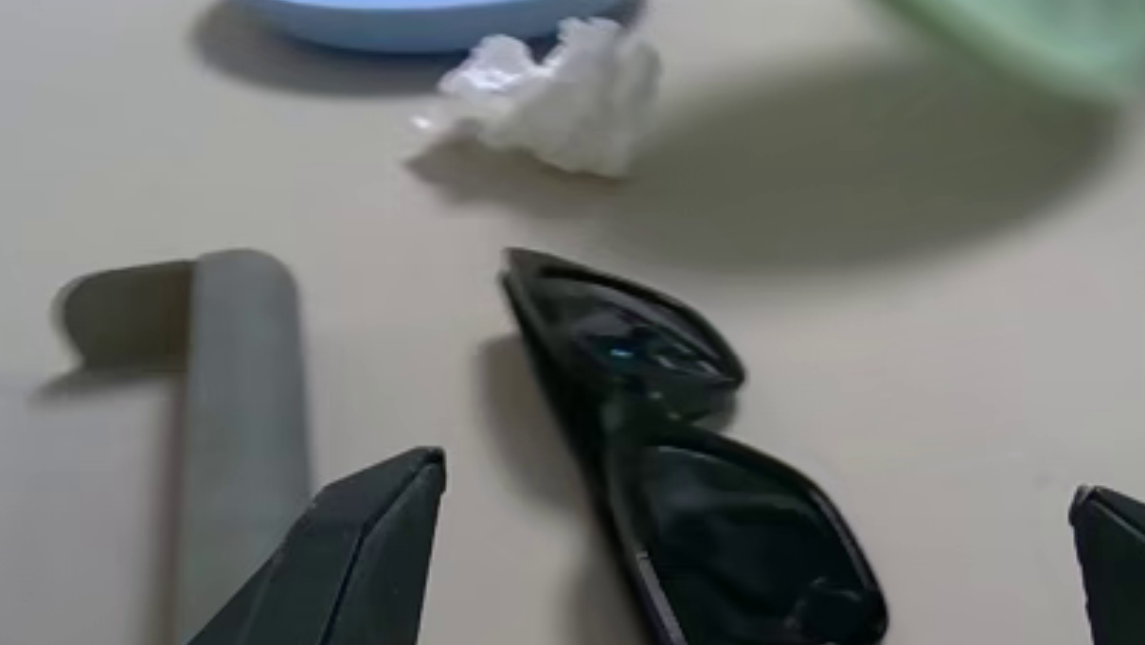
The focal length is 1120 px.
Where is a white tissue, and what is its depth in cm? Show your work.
Location: (575, 106)
Opposite edges: (463, 63), (650, 112)
Span in pixels = √((650 − 463)² + (112 − 63)²) = 193 px
Actual span ≈ 6.3 cm
Distance = focal length × actual span ÷ span in pixels = 1120 × 6.3 ÷ 193 = 36.6 cm
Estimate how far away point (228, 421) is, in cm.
23.1
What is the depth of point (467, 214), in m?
0.35
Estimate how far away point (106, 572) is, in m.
0.23
